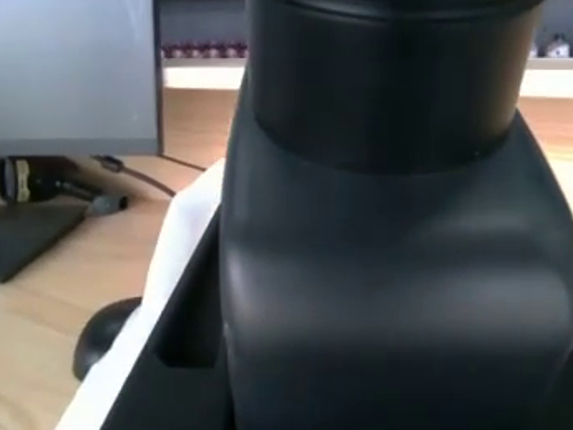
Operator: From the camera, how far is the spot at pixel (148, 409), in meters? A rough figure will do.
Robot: Looks like 0.08 meters.
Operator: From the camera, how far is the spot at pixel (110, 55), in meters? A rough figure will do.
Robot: Looks like 0.51 meters.
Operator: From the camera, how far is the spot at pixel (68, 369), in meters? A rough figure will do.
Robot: Looks like 0.37 meters.
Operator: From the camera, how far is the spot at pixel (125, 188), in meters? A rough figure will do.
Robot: Looks like 0.69 meters.
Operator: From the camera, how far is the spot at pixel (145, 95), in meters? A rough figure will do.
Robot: Looks like 0.50 meters.
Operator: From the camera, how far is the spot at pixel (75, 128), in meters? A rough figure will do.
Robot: Looks like 0.52 meters.
